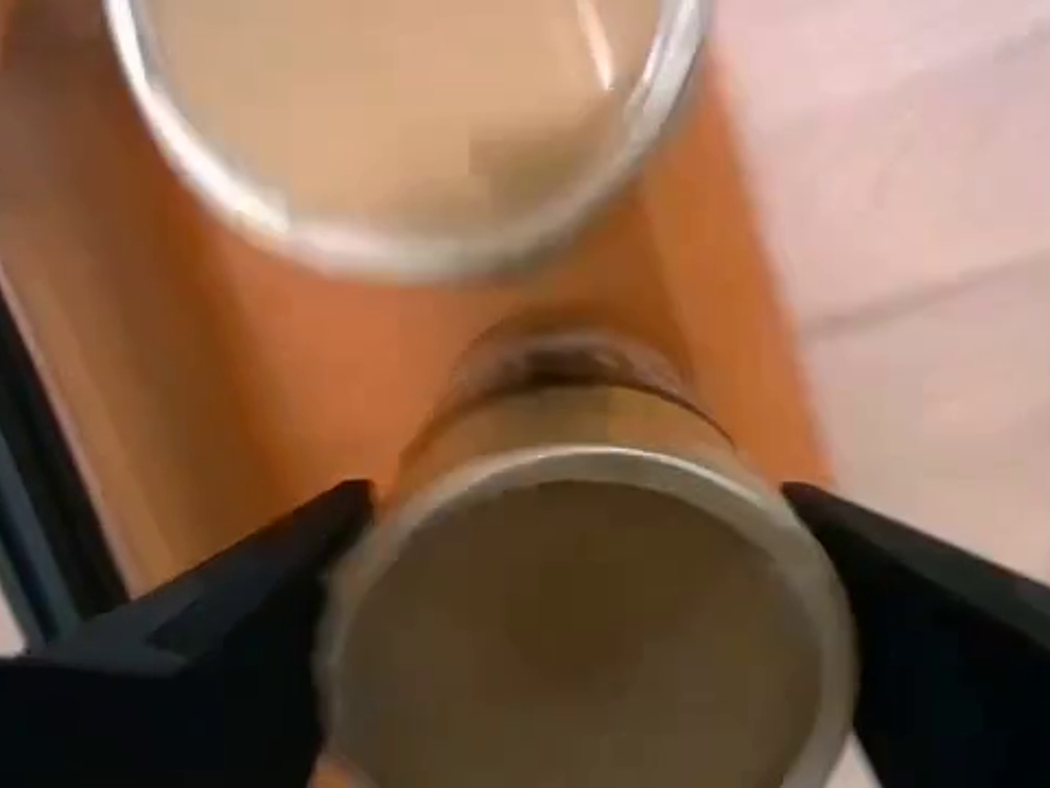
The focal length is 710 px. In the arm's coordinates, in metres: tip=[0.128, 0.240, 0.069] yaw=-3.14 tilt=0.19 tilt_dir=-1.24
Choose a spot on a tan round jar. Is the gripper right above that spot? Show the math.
Tan round jar: at (580, 624)
Going straight down, the gripper lands at: (574, 524)
Offset right in the picture ≈ 0.000 m
Offset up in the picture ≈ 0.000 m
Picture right, in the arm's axes = (cos(yaw), sin(yaw)) = (cos(-3.14), sin(-3.14)) = (-1.000, -0.002)
Picture up, in the arm's axes = (-sin(yaw), cos(yaw)) = (0.002, -1.000)
Move = offset right × picture right + offset up × picture up = 0.000 × (-1.000, -0.002) + 0.000 × (0.002, -1.000) = (0.000, 0.000) m
Goal = tip + move = (0.128, 0.240) + (0.000, 0.000) = (0.128, 0.240) m
Length of the move = √(0.000² + 0.000²) = 0.000 m
Lined up (within 0.02 m)? 0.000 < 0.02, so yes
